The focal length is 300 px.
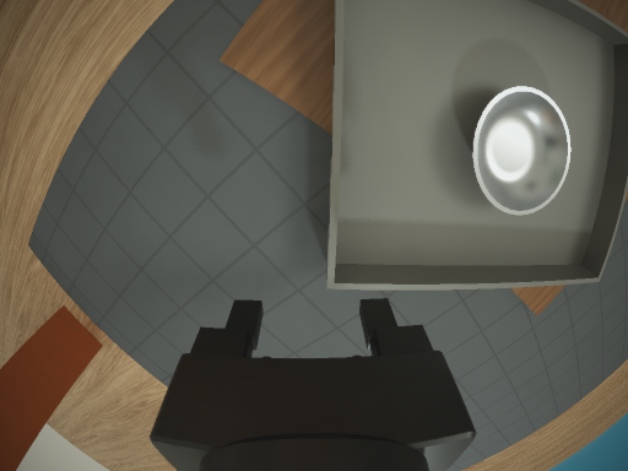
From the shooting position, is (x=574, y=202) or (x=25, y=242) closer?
(x=574, y=202)

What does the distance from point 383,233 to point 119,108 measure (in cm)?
21.0

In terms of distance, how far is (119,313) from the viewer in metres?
0.244

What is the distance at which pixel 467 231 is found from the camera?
7.56 inches

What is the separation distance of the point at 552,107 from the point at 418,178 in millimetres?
106

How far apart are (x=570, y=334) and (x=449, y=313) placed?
7.36 inches

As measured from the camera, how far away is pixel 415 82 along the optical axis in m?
0.157

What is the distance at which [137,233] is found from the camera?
0.209 metres

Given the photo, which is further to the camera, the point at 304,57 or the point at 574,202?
the point at 574,202

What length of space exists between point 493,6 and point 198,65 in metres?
0.200

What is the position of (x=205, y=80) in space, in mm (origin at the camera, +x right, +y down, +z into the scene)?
(-70, -100, 165)

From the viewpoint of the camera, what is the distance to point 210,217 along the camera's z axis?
202 mm

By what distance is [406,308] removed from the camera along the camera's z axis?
22.5 centimetres

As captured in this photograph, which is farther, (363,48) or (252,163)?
(252,163)

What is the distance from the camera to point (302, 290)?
221 mm

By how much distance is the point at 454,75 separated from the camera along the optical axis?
15.3 centimetres

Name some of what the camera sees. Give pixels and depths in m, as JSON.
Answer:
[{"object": "bowl", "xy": [521, 150], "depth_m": 0.163}, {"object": "tray", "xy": [427, 133], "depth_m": 0.168}]

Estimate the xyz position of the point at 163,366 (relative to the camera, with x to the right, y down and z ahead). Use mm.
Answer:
(-159, 139, 268)
